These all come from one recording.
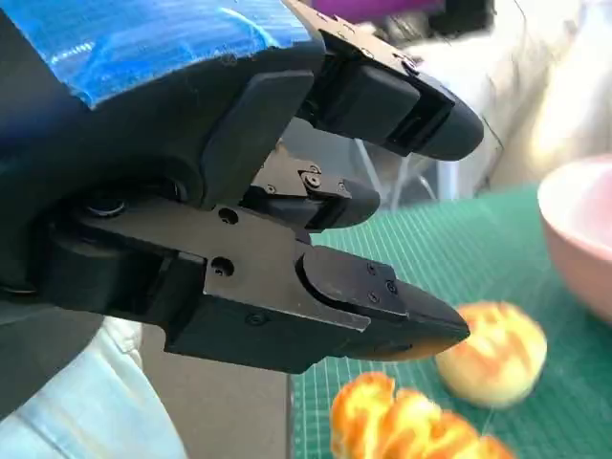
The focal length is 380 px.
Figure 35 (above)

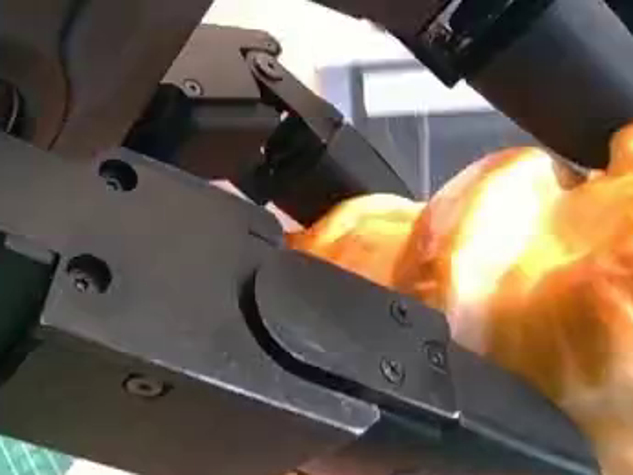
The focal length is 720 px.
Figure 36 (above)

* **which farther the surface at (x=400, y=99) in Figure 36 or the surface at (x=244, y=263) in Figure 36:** The surface at (x=400, y=99) in Figure 36.
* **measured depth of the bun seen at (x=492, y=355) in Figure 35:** 9.8 inches.
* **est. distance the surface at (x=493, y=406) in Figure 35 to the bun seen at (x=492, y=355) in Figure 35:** 1.6 inches.
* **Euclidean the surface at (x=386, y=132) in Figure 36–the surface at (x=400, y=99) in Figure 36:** 3.1 inches.
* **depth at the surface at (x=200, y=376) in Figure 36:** 2.6 inches.
